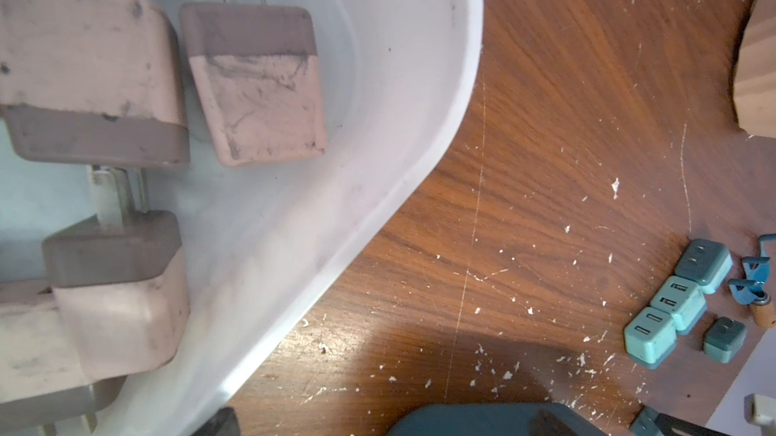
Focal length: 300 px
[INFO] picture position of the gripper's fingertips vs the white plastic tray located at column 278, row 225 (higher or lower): lower
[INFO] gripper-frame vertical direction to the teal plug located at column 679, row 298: down
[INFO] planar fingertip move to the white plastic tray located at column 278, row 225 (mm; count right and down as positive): -45, -33
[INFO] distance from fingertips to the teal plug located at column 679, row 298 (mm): 362
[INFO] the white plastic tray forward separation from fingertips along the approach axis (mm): 59
